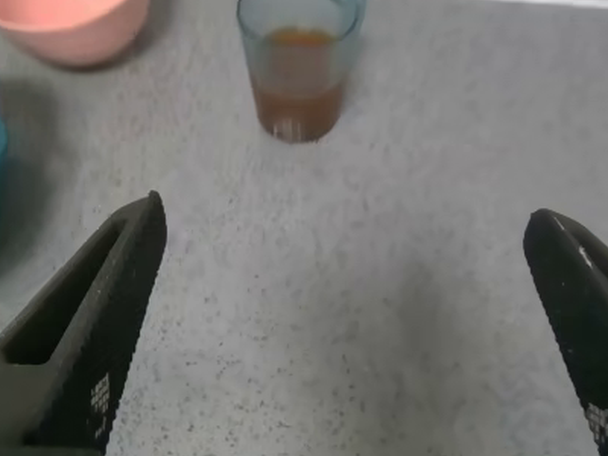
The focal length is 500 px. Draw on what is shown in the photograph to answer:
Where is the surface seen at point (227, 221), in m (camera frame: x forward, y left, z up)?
(0.386, 0.060, 0.005)

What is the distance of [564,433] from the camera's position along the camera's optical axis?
12.39 inches

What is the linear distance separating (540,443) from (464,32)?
372mm

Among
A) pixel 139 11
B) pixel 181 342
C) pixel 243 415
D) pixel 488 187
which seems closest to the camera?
pixel 243 415

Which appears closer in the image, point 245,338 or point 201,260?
point 245,338

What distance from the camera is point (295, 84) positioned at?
0.354m

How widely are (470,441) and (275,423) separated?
0.125m

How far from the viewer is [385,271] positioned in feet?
1.203

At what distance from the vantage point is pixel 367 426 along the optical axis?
1.036 feet

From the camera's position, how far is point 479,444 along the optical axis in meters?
0.312

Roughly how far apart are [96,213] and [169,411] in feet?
0.544

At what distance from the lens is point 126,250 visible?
0.331ft

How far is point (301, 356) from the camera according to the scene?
1.104 feet

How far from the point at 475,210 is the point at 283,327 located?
17.8 cm

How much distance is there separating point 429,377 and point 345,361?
0.188 ft

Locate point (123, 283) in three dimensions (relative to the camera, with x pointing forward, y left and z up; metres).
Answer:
(0.097, 0.036, -0.011)

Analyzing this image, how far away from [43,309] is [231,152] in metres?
0.339

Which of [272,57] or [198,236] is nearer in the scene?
[272,57]

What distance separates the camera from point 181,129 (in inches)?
16.79

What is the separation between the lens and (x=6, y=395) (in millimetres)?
70

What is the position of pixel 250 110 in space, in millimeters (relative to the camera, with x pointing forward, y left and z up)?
(438, 48, 104)

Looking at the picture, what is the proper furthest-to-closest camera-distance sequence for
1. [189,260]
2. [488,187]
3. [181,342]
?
[488,187]
[189,260]
[181,342]

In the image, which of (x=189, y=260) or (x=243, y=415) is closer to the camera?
(x=243, y=415)
